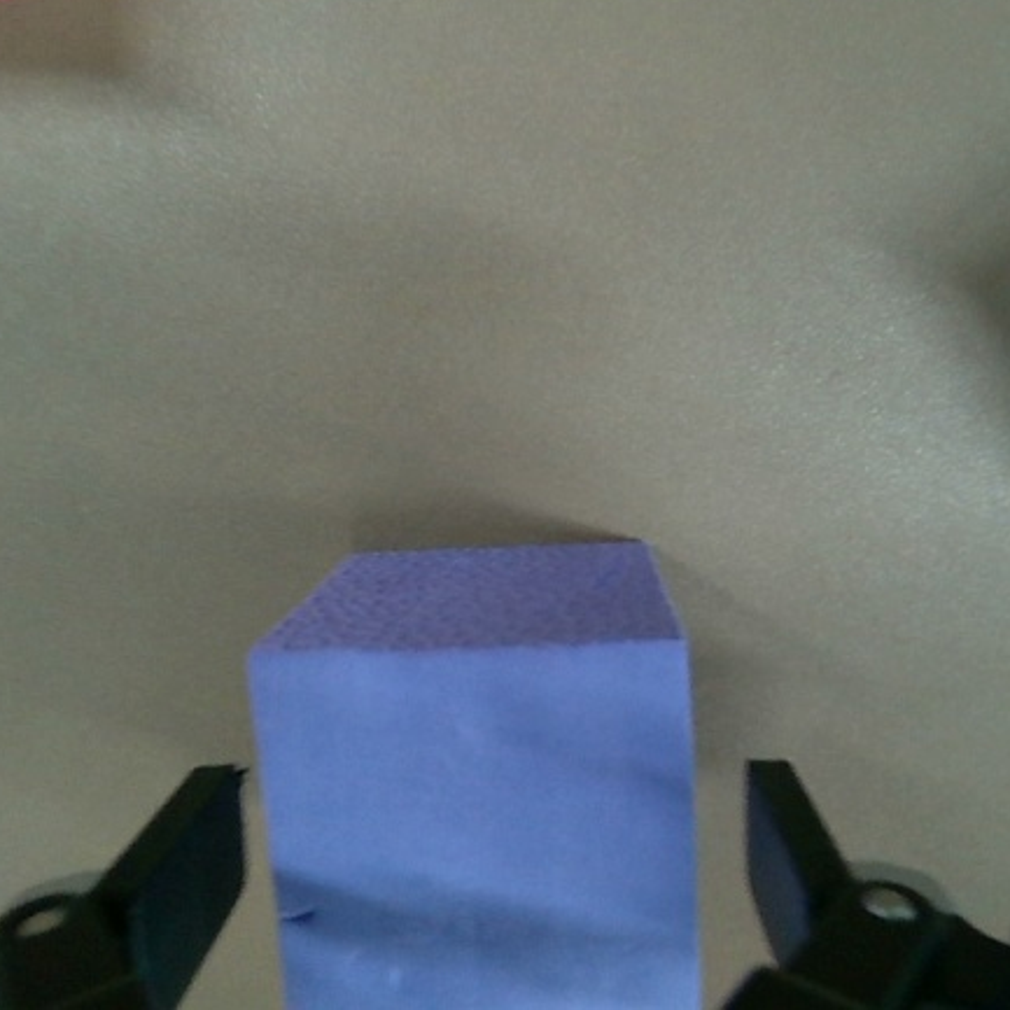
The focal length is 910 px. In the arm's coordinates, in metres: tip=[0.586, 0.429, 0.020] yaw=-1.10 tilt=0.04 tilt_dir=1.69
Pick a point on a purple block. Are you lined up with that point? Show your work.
Purple block: at (474, 766)
Where the gripper would land: (494, 782)
Gap right in the picture ≈ 0.002 m
Gap up in the picture ≈ 0.024 m
Picture right, in the arm's axes = (cos(yaw), sin(yaw)) = (cos(-1.10), sin(-1.10)) = (0.454, -0.891)
Picture up, in the arm's axes = (-sin(yaw), cos(yaw)) = (0.891, 0.454)
Move = gap right × picture right + gap up × picture up = 0.002 × (0.454, -0.891) + 0.024 × (0.891, 0.454) = (0.022, 0.009) m
New position = tip + move = (0.586, 0.429) + (0.022, 0.009) = (0.608, 0.438) m
Length of the move = √(0.022² + 0.009²) = 0.024 m
Lined up (within 0.02 m)? 0.024 ≥ 0.02, so no
